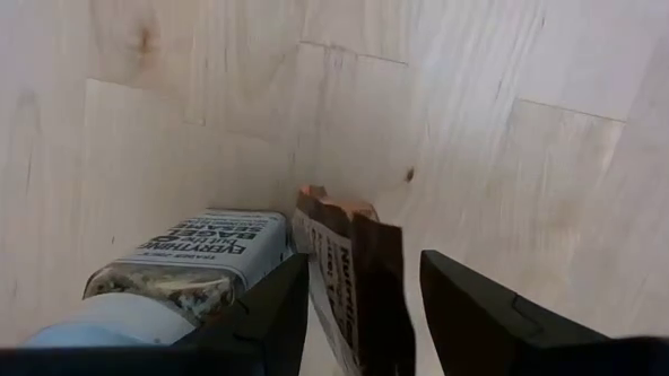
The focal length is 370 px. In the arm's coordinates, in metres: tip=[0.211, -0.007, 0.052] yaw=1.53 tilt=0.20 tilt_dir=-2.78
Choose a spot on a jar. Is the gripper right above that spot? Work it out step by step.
Jar: pixel (176, 277)
Spot straight below the gripper: (359, 266)
Error right in the image ≈ -0.046 m
Error up in the image ≈ 0.003 m
Image right, in the arm's axes = (cos(yaw), sin(yaw)) = (cos(1.53), sin(1.53)) = (0.041, 0.999)
Image up, in the arm's axes = (-sin(yaw), cos(yaw)) = (-0.999, 0.041)
Move = error right * image right + error up * image up = -0.046 * (0.041, 0.999) + 0.003 * (-0.999, 0.041) = (-0.005, -0.046) m
New position = tip + move = (0.211, -0.007) + (-0.005, -0.046) = (0.206, -0.053) m
Length of the move = sqrt((-0.005)^2 + (-0.046)^2) = 0.046 m
Lined up (within 0.02 m)? 0.046 >= 0.02, so no
